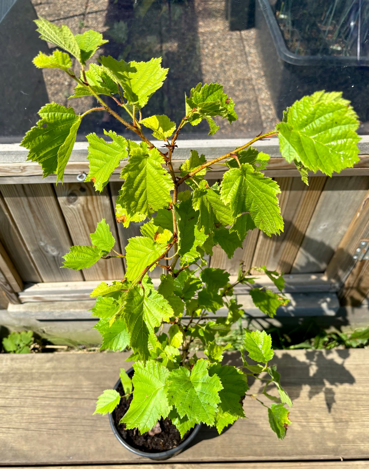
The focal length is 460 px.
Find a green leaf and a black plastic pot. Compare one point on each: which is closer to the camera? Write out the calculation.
Green leaf: at (320, 133), depth ≈ 57.4 cm
Black plastic pot: at (152, 454), depth ≈ 101.2 cm
Depths: 57.4 < 101.2
Closer to the camera: green leaf
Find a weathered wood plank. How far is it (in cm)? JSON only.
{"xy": [86, 221], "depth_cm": 119.6}
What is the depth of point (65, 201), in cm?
114.2
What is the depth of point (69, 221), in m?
1.195
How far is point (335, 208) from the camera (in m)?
1.211
